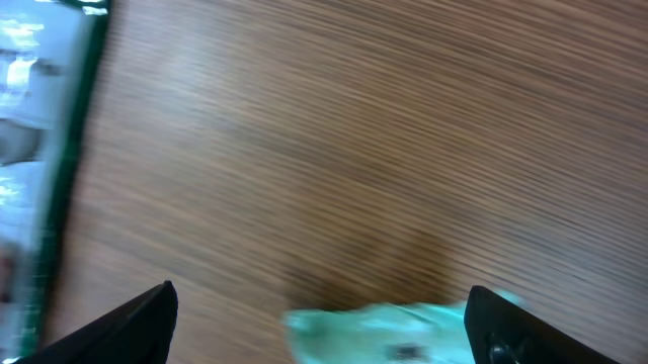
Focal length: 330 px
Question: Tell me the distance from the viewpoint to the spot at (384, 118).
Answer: 13.0 cm

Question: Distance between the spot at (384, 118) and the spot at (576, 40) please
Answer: 7.5 cm

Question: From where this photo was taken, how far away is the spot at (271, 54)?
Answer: 13.4 cm

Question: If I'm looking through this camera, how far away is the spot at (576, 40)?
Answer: 12.0 cm

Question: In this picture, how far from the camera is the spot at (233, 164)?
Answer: 13.9 cm

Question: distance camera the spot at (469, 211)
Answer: 12.9 cm

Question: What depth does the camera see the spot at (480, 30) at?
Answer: 12.4 cm

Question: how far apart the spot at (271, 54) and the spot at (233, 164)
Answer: 4.8 cm

